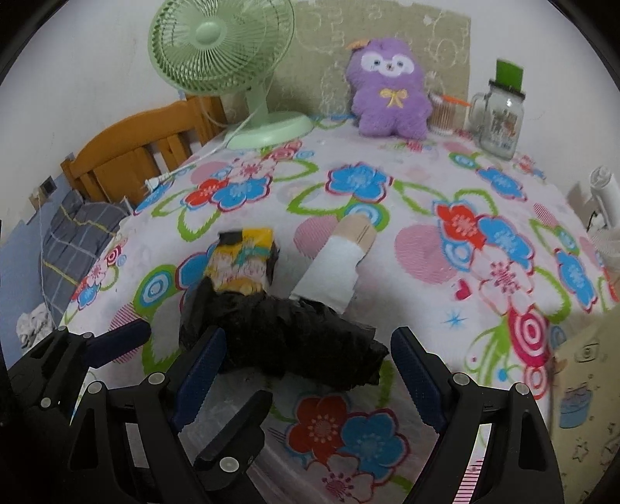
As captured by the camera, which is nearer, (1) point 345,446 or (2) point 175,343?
(1) point 345,446

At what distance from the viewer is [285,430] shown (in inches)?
4.35

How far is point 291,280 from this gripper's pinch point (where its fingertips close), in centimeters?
5.6

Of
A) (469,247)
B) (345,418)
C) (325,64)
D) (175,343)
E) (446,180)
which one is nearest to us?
(345,418)

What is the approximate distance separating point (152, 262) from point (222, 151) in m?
0.257

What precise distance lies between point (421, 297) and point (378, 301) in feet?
0.107

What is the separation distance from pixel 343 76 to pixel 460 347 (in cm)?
51.0

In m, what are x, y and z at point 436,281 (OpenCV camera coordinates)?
(0.096, 0.012, 0.160)

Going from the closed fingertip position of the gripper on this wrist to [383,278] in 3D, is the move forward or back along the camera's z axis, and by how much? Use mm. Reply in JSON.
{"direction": "forward", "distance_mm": 39}

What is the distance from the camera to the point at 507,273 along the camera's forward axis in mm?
153

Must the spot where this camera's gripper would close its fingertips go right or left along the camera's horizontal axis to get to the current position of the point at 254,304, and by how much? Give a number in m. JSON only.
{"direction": "left", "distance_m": 0.029}

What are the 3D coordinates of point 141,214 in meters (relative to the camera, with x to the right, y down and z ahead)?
(-0.239, -0.073, 0.277)

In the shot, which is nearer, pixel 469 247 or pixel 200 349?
pixel 200 349

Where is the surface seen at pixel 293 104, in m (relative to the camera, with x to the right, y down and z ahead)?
(-0.032, -0.360, 0.445)

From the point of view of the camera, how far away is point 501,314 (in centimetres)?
13.3

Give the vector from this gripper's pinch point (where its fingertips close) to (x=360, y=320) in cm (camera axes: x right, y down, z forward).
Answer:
(3.3, -0.1, 2.1)

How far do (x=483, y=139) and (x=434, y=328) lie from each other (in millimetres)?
385

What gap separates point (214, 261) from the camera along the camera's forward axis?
0.545 feet

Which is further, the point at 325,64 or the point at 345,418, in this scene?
the point at 325,64

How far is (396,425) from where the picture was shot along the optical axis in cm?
10.4

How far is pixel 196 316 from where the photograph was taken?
0.368 ft

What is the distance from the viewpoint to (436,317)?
5.61 inches

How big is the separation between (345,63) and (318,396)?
21.15 inches

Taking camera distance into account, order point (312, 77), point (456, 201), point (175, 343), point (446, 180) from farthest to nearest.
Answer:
point (312, 77) > point (446, 180) > point (456, 201) > point (175, 343)

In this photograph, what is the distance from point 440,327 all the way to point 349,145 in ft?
0.948

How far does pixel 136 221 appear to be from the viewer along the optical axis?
0.269 metres

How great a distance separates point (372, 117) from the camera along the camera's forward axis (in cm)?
31.7
